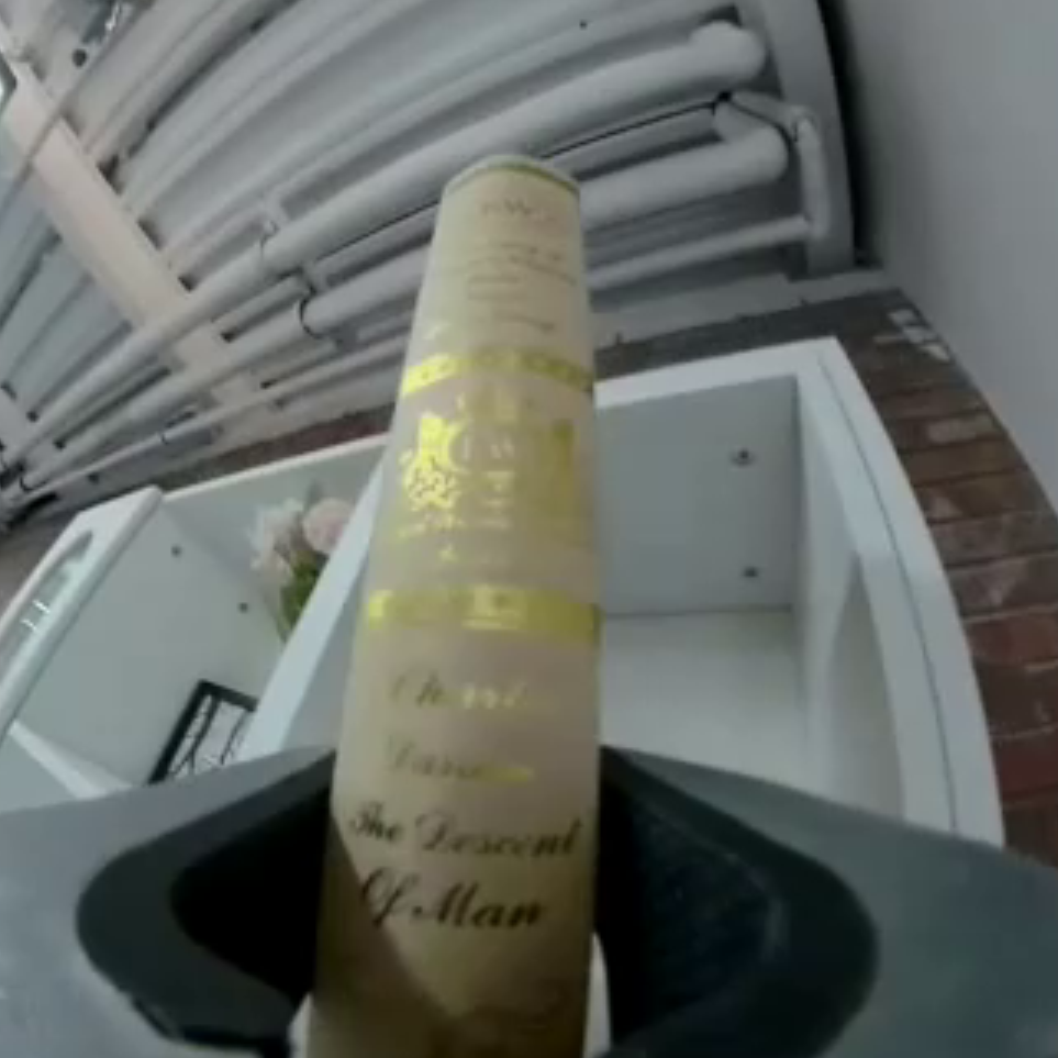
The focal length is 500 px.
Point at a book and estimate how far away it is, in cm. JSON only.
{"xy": [476, 713], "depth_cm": 8.2}
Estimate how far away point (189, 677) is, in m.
0.585
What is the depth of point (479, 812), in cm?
7.5
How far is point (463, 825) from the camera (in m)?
0.074
